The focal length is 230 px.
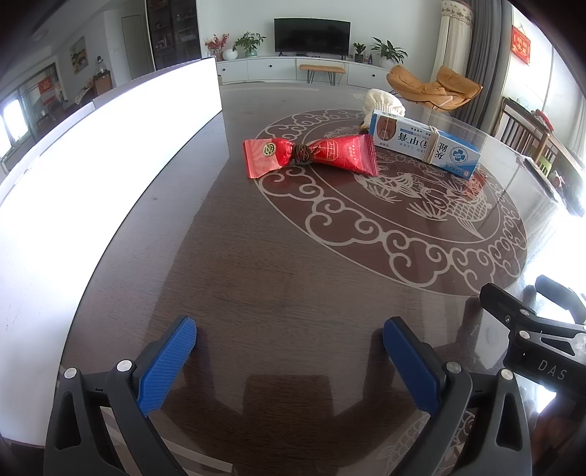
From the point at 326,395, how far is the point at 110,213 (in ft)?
0.674

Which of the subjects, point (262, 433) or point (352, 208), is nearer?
point (262, 433)

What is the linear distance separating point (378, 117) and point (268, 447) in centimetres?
30.0

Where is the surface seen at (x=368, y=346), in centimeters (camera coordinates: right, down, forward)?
(4.5, 5.0, 11.0)

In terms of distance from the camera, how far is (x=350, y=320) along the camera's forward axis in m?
0.119

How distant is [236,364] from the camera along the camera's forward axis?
0.346 feet

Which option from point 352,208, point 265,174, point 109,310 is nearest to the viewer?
point 109,310

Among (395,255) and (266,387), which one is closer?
(266,387)

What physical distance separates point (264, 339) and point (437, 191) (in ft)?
0.705

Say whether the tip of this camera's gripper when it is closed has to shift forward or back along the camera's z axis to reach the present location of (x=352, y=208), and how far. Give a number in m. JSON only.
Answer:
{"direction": "forward", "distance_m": 0.039}

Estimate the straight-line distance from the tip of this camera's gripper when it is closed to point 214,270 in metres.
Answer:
0.052

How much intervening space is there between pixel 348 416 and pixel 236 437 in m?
0.057

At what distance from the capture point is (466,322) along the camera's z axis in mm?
112

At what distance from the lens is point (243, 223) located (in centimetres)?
16.1

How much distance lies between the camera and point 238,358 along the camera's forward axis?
0.352 feet

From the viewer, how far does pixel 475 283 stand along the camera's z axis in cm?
12.8

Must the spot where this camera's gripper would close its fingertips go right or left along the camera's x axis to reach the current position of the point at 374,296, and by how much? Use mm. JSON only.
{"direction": "right", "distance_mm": 53}

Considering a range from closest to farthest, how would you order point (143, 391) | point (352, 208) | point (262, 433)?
point (143, 391) → point (262, 433) → point (352, 208)

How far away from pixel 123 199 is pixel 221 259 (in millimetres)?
118

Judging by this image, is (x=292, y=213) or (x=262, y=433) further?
(x=292, y=213)

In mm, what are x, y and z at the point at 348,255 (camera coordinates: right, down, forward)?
(40, 1, 144)

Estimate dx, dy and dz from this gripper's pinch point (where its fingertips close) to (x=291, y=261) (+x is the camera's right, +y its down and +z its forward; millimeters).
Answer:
(3, -30, 11)

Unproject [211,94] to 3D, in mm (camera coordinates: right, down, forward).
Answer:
(-114, -243, 267)

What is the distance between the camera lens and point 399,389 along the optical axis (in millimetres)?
94

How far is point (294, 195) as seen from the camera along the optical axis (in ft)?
0.584

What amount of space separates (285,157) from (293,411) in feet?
0.611

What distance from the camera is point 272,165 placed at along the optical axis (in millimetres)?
186
